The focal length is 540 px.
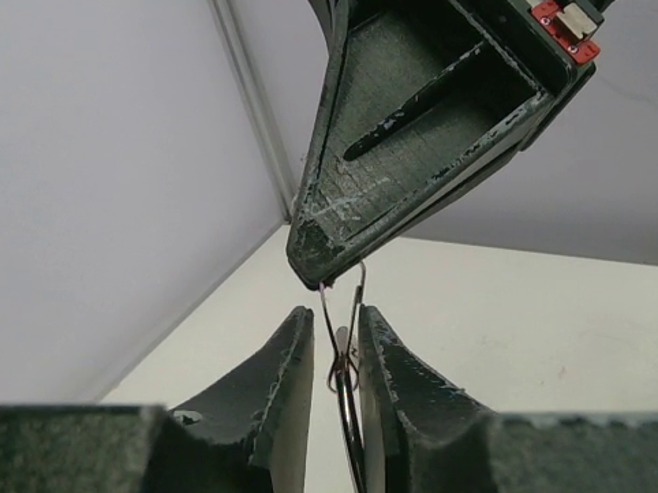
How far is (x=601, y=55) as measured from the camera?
60.2 cm

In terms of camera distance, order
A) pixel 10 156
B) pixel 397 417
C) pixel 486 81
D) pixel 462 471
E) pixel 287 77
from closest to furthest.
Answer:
pixel 462 471, pixel 397 417, pixel 486 81, pixel 10 156, pixel 287 77

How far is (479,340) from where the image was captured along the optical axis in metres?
0.63

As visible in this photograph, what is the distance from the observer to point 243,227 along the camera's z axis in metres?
0.95

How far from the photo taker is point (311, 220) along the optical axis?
0.478 ft

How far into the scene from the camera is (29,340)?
665 mm

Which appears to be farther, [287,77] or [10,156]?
[287,77]

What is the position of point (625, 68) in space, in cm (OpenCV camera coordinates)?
(33.7, -20.1, 59.8)

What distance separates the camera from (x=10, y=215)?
633 millimetres

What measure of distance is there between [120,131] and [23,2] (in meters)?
0.18

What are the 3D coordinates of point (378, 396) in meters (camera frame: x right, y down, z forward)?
(0.008, 0.024, 0.087)

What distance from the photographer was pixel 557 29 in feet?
0.45

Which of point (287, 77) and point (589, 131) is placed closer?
point (589, 131)

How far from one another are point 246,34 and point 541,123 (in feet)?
2.62

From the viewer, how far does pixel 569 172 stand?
0.71m

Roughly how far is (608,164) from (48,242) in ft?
2.34

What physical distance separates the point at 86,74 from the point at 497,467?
2.518ft

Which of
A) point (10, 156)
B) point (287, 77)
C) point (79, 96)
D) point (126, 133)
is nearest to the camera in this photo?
point (10, 156)

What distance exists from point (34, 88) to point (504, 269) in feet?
2.08

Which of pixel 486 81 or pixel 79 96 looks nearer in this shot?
pixel 486 81

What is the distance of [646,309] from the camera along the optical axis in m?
0.60

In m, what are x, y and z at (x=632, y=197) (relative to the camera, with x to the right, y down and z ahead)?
(0.391, -0.063, 0.678)

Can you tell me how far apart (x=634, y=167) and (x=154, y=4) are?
0.68m
